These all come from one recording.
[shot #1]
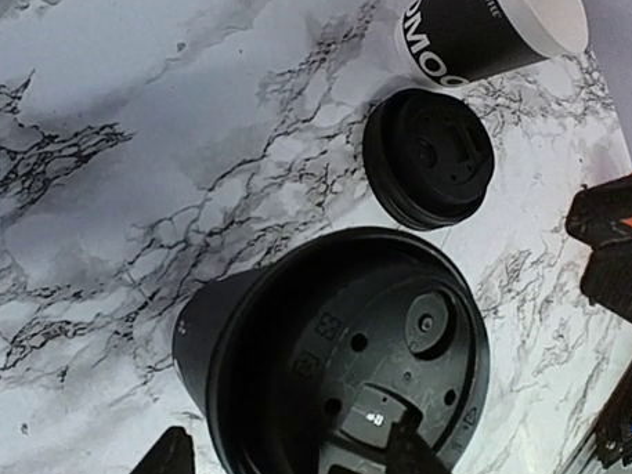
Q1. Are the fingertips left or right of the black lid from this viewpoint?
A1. left

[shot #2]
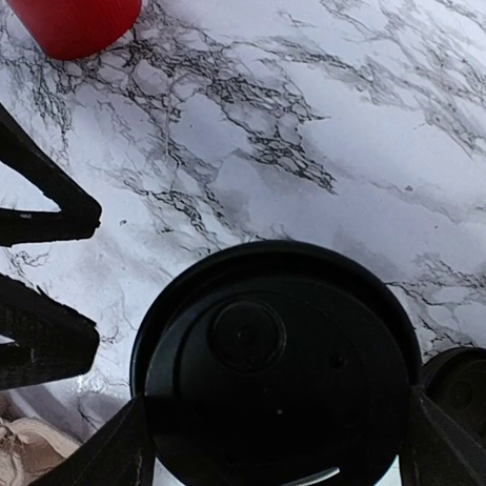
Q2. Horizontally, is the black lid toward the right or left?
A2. right

